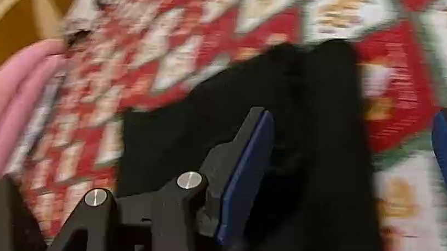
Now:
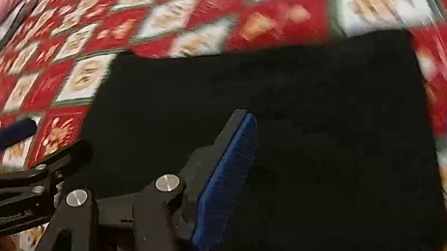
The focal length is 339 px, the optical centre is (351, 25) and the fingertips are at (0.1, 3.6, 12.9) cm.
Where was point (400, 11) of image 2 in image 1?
[361, 17]
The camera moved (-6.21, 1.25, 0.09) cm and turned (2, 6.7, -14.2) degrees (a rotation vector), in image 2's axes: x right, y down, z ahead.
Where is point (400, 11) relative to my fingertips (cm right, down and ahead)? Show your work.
Same point in image 1: (361, 17)
Lens distortion: small
Corrected for the turn = (361, 17) rotated by (-2, -6.7, 14.2) degrees = (322, 27)
Shift in x = 322 - 400 = -78 px
Pixels from centre = 322 - 351 = -29 px
Depth = (focal length * move right - pixels from centre * move ahead) / shift = (339 * (-6.21) - (-29) * 0.09) / (-78) = (-2105.19 - (-2.61)) / (-78) = -2102.58 / (-78) = 27.0 cm
Right of the camera = (x - centre x) * depth / focal length = (400 - 351) * 27.0 / 339 = 3.9 cm
Down from the camera = (y - centre y) * depth / focal length = (11 - 25) * 27.0 / 339 = -1.1 cm
Offset = (right, down, depth) - fingertips = (3.9, -1.1, 27.0) - (0.1, 3.6, 12.9) = (3.8, -4.7, 14.1) cm
Between the fingers? no
